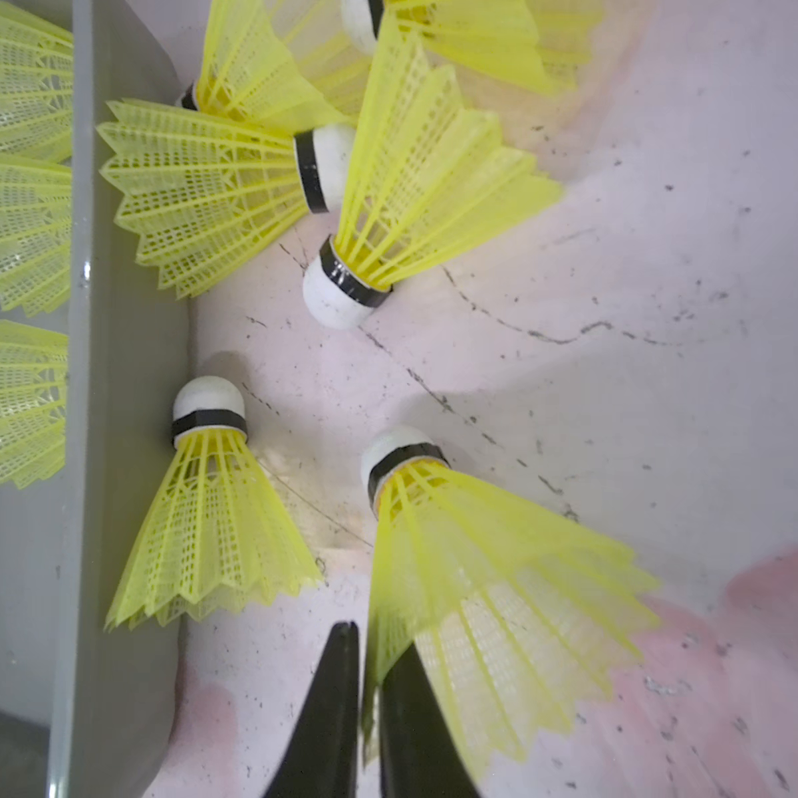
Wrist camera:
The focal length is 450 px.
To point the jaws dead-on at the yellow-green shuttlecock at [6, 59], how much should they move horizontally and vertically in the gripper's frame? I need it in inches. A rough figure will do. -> left: 6; up: 5
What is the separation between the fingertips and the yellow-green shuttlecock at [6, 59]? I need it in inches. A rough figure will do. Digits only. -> 9
